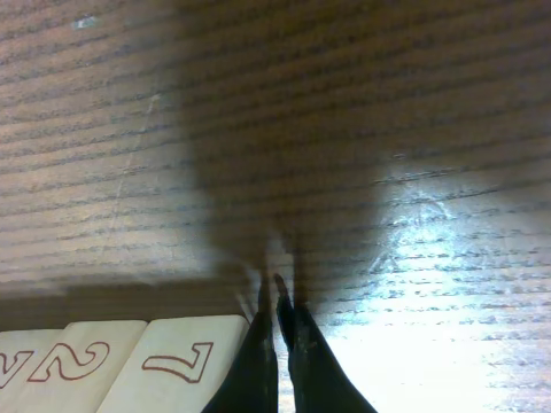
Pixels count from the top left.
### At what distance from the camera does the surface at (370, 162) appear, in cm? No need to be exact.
7 centimetres

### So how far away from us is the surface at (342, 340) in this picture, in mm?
97 millimetres

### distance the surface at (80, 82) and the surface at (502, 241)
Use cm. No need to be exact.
9 centimetres

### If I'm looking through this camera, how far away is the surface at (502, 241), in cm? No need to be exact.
7 centimetres

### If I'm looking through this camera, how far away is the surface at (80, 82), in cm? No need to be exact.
7 centimetres

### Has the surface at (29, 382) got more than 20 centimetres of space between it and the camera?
no

